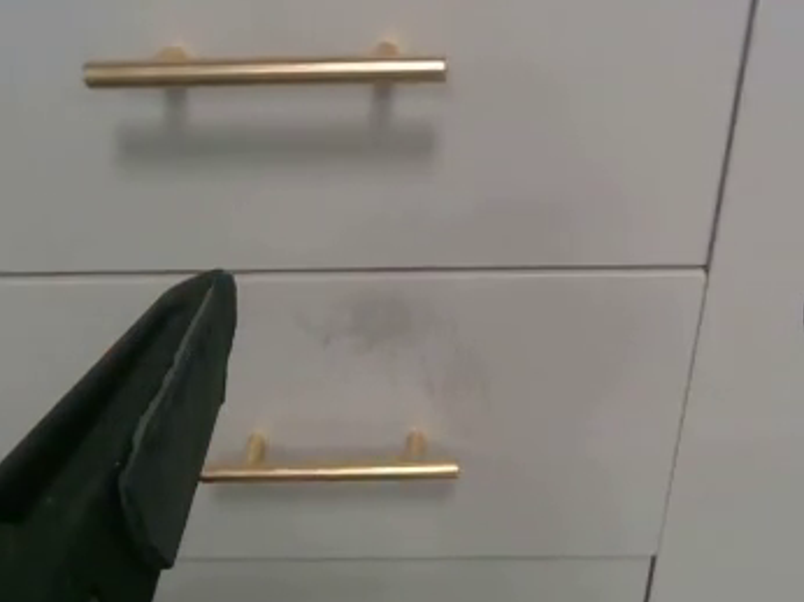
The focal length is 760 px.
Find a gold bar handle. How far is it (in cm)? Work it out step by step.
Location: (173, 70)
Edges: (84, 67), (444, 63)
Size in the image = sqrt((444 - 84)^2 + (67 - 63)^2) = 360 px
Real size: about 14.2 cm
Distance from the camera = focal length * real size / size in the image = 760 * 14.2 / 360 = 30.0 cm
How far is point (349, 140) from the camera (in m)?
0.349
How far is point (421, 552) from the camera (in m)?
0.535
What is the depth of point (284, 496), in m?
0.494
